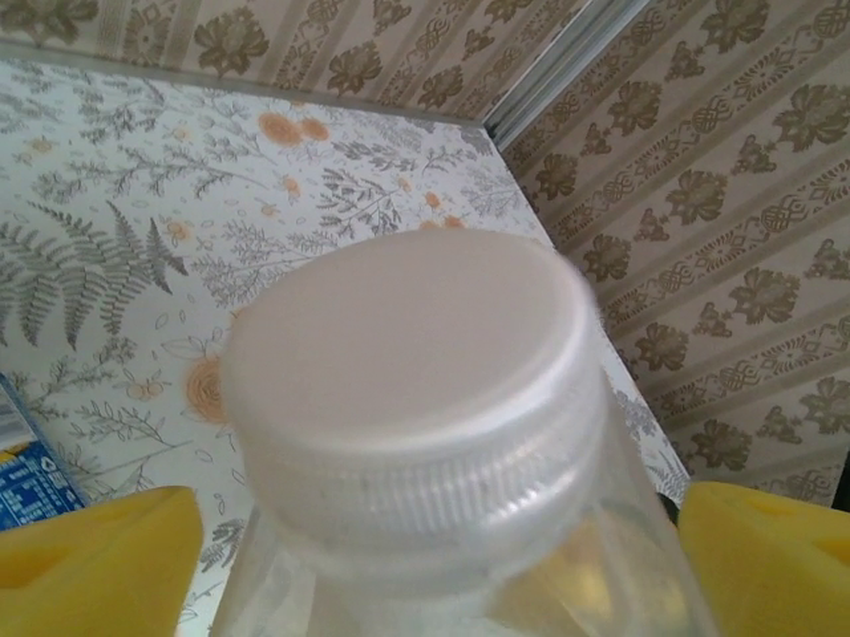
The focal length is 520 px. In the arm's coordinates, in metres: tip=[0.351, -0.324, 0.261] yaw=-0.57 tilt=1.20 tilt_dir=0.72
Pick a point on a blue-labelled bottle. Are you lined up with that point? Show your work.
Blue-labelled bottle: at (27, 485)
Where the gripper would land if lowered vertically: below the image
Offset right in the image ≈ -0.072 m
Offset up in the image ≈ 0.043 m
Image right, in the arm's axes = (cos(yaw), sin(yaw)) = (cos(-0.57), sin(-0.57)) = (0.842, -0.540)
Image up, in the arm's axes = (-sin(yaw), cos(yaw)) = (0.540, 0.842)
Move = offset right × image right + offset up × image up = -0.072 × (0.842, -0.540) + 0.043 × (0.540, 0.842) = (-0.037, 0.075) m
Goal = tip + move = (0.351, -0.324) + (-0.037, 0.075) = (0.314, -0.249) m
Length of the move = √((-0.037)² + 0.075²) = 0.084 m
Lined up (within 0.02 m)? 0.084 ≥ 0.02, so no
